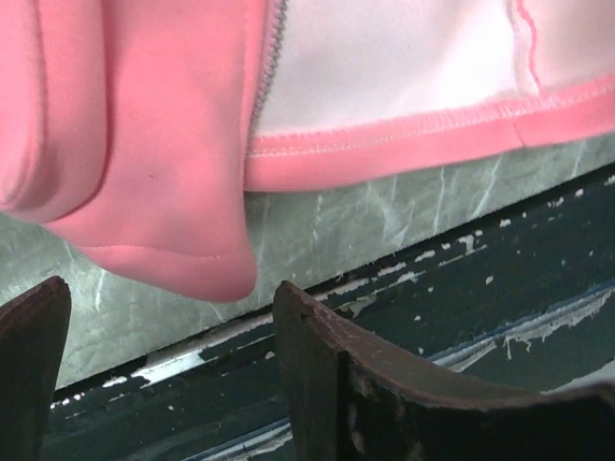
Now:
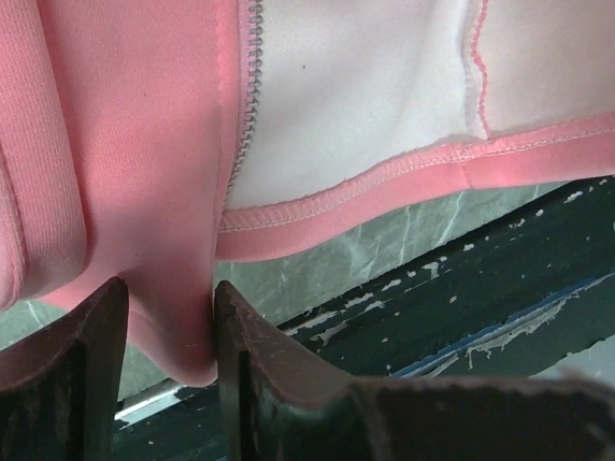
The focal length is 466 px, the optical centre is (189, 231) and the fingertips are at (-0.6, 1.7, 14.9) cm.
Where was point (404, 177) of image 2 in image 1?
[450, 132]
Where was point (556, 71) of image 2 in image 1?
[613, 23]
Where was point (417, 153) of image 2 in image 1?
[464, 109]
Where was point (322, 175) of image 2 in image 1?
[358, 109]
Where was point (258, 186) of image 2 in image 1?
[289, 112]
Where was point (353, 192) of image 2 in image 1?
[394, 135]
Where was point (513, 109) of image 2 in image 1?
[567, 62]
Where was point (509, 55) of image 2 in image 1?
[560, 9]
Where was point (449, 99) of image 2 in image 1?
[497, 56]
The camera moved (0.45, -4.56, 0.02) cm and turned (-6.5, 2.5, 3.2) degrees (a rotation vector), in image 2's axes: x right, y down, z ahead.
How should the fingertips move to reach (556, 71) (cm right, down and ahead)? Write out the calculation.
Same point in image 1: (613, 23)
Lens distortion: small
Corrected for the turn = (613, 23) rotated by (6.5, -2.5, -3.2) degrees = (588, -58)
Parallax in y = -58 - 71 = -129 px
Pixels from centre = -58 - 231 = -289 px
Depth = (focal length × move down - pixels from centre × move ahead) / parallax = (466 × (-4.56) - (-289) × 0.02) / (-129) = (-2124.96 - (-5.78)) / (-129) = -2119.18 / (-129) = 16.4 cm
Right of the camera ≈ 13.1 cm
Down from the camera ≈ -5.7 cm
From the fingertips = (right, down, depth) - fingertips = (13.1, -5.7, 16.4) - (-0.6, 1.7, 14.9) = (13.7, -7.4, 1.5) cm
If I closed now, would that point be between the fingertips? no
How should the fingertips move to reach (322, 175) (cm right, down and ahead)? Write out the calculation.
Same point in image 1: (358, 109)
Lens distortion: small
Corrected for the turn = (358, 109) rotated by (6.5, -2.5, -3.2) degrees = (333, 44)
Parallax in y = 44 - 175 = -131 px
Pixels from centre = 44 - 231 = -187 px
Depth = (focal length × move down - pixels from centre × move ahead) / parallax = (466 × (-4.56) - (-187) × 0.02) / (-131) = (-2124.96 - (-3.74)) / (-131) = -2121.22 / (-131) = 16.2 cm
Right of the camera = (x - centre x) × depth / focal length = (322 - 189) × 16.2 / 466 = 4.6 cm
Down from the camera = (y - centre y) × depth / focal length = (175 - 231) × 16.2 / 466 = -1.9 cm
From the fingertips = (right, down, depth) - fingertips = (4.6, -1.9, 16.2) - (-0.6, 1.7, 14.9) = (5.2, -3.6, 1.3) cm
If I closed now, would that point be between the fingertips? no
